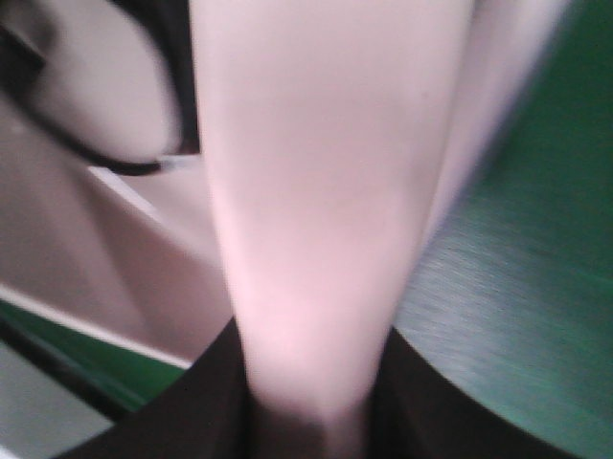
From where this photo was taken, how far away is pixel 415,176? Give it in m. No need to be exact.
Roughly 0.08m.
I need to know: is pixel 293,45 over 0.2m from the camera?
no
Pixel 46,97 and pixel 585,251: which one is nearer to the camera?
Pretty sure it's pixel 585,251.
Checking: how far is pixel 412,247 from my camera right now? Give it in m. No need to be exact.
That's 0.08m.
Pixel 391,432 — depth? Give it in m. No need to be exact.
Estimated at 0.07m.
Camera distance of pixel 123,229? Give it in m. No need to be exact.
That's 0.22m.
